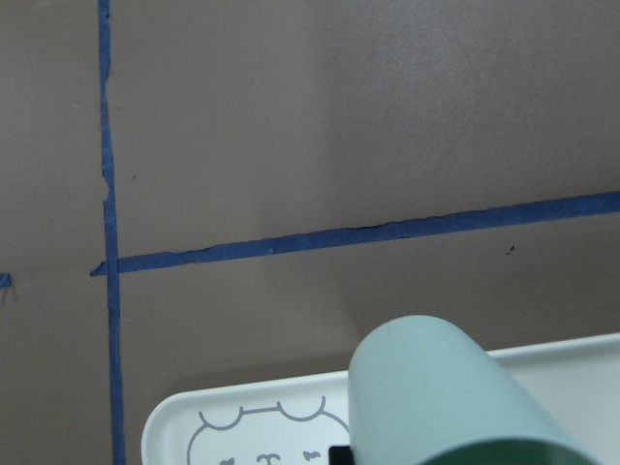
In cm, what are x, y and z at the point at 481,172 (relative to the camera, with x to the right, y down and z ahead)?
(9.0, -3.1, 23.5)

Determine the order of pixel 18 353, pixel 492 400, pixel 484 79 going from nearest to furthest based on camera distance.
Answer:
1. pixel 492 400
2. pixel 484 79
3. pixel 18 353

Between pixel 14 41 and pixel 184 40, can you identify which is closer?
pixel 184 40

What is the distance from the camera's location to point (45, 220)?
31.6 centimetres

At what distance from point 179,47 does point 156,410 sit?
0.752ft

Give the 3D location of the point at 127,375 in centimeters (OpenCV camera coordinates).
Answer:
(-11.7, 9.2, 28.5)

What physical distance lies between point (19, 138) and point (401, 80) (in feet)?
0.91

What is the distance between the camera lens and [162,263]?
0.28m

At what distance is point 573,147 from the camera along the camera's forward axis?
0.22 metres

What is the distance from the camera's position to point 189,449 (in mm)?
264

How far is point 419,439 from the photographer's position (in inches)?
4.73

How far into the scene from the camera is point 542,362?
0.711ft

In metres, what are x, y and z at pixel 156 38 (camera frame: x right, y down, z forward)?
(-0.105, -0.131, 0.303)

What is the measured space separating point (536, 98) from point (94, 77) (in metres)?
0.28

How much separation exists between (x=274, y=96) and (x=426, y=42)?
93mm

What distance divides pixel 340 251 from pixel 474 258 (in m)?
0.07

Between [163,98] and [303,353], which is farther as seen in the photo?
[163,98]

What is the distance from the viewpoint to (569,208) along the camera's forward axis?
0.22 metres

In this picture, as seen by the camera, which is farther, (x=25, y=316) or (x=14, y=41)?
(x=14, y=41)

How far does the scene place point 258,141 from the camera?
0.27 meters

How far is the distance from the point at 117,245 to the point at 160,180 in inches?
2.05

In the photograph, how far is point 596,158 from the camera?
0.723ft

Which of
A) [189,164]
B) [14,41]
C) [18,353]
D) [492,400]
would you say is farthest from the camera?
[14,41]
